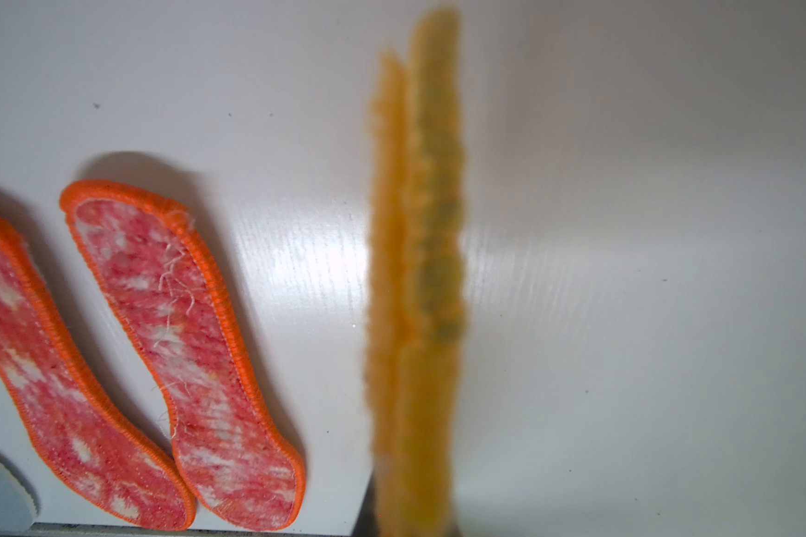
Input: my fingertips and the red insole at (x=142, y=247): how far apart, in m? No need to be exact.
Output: 0.12
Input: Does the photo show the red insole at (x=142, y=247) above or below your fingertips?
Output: above
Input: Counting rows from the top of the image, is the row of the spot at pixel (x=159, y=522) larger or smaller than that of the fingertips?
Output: larger
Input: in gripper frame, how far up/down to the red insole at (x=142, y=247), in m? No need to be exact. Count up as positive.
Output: 0.04
